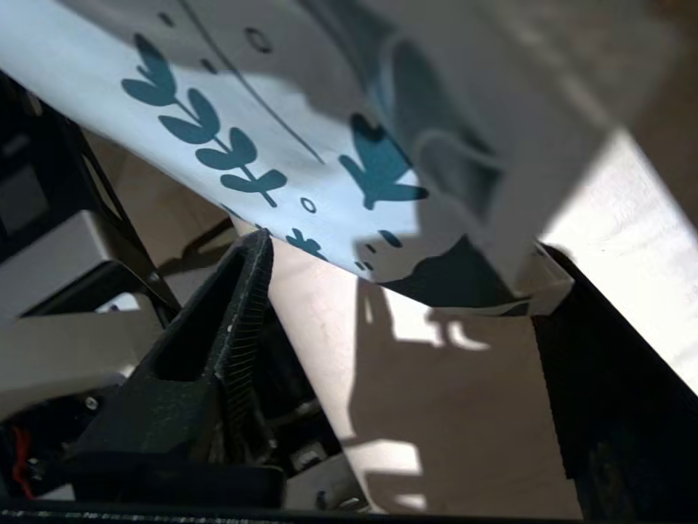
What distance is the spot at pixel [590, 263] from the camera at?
Maybe 0.216 m.
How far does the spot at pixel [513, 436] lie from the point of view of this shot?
Maybe 0.222 m.
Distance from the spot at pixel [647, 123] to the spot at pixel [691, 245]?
It's about 0.060 m.
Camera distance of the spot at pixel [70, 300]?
I'd estimate 0.416 m.
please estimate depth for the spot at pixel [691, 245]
Around 0.205 m.
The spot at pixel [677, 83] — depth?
Close to 0.210 m.
